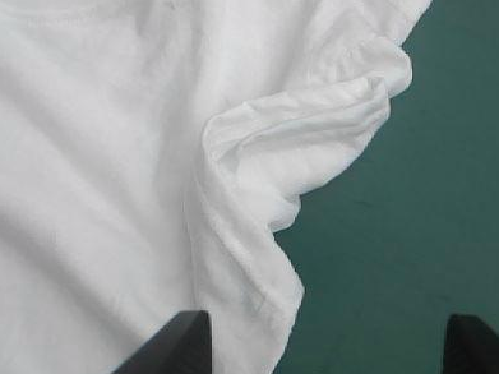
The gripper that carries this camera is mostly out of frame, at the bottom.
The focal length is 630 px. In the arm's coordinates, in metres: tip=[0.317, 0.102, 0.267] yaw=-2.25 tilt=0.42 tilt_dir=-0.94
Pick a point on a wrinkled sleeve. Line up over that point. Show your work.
Wrinkled sleeve: pixel (312, 121)
Where the gripper would land: (282, 281)
Offset right in the image ~ 0.010 m
Offset up in the image ~ 0.069 m
Image right, in the arm's axes = (cos(yaw), sin(yaw)) = (cos(-2.25), sin(-2.25)) = (-0.628, -0.778)
Image up, in the arm's axes = (-sin(yaw), cos(yaw)) = (0.778, -0.628)
Move = offset right * image right + offset up * image up = 0.010 * (-0.628, -0.778) + 0.069 * (0.778, -0.628) = (0.047, -0.051) m
Target = tip + move = (0.317, 0.102) + (0.047, -0.051) = (0.364, 0.051) m
Distance to move = sqrt(0.047**2 + (-0.051)**2) = 0.069 m
Lined up before the move (within 0.02 m)? 0.069 >= 0.02, so no
